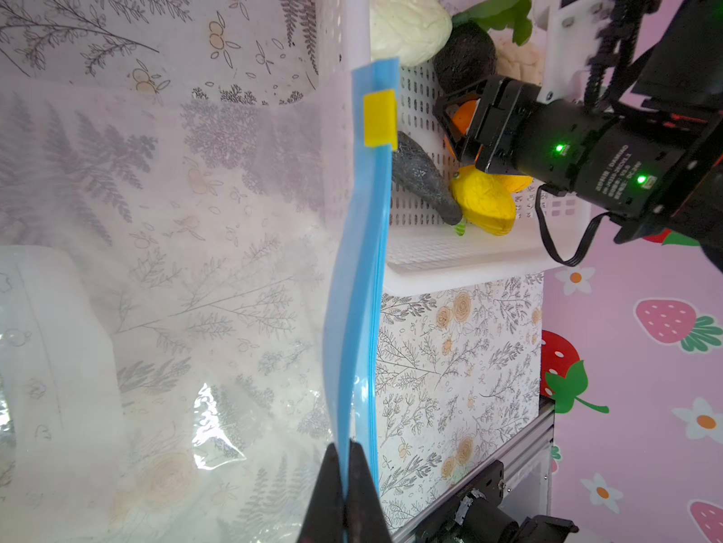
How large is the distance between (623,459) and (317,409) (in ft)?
1.973

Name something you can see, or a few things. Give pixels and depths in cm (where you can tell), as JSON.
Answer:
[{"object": "blue zipper", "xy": [361, 282]}, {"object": "slider", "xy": [380, 119], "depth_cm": 8.5}]

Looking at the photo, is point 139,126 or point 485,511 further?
point 485,511

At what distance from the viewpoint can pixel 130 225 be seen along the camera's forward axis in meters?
0.190

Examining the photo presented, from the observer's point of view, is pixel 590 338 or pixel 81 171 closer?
pixel 81 171

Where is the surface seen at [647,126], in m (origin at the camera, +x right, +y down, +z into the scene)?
(0.187, -0.088, 0.215)

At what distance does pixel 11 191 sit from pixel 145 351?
110 mm

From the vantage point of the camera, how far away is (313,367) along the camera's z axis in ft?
0.913

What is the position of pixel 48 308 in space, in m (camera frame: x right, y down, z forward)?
(-0.184, 0.020, 0.167)

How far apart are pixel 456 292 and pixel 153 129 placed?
0.356m

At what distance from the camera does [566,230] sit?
0.379m

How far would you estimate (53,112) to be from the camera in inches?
6.53

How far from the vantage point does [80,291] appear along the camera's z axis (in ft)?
0.575

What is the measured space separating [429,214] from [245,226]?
21.6cm

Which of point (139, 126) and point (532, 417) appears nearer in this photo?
point (139, 126)

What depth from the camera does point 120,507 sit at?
0.627 feet

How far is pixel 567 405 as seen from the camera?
2.011 ft

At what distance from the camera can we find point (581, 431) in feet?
1.961
